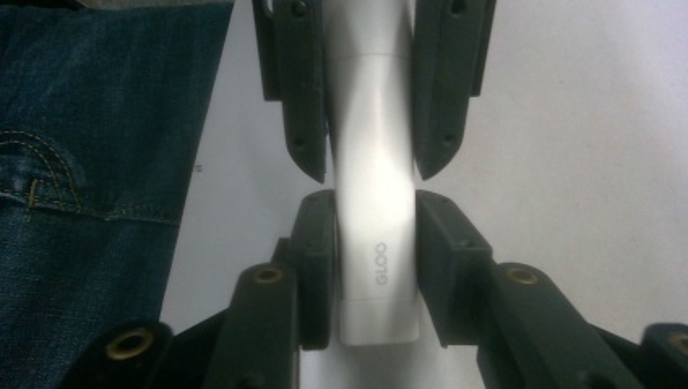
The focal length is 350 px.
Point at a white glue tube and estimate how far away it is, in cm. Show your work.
Location: (369, 33)
Edges: (334, 172), (412, 171)
Size in pixels = √((412 − 334)² + (172 − 171)²) = 78 px
Real size ≈ 1.9 cm
Distance = focal length × real size ÷ size in pixels = 350 × 1.9 ÷ 78 = 8.5 cm
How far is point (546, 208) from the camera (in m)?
0.13
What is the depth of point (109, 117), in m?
0.19
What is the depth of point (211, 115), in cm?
13.7
